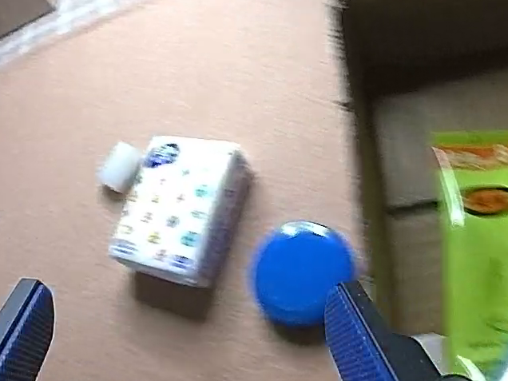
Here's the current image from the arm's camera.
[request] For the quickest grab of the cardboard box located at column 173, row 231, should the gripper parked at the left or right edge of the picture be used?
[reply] left
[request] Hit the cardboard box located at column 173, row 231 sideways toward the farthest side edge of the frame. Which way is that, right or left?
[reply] right
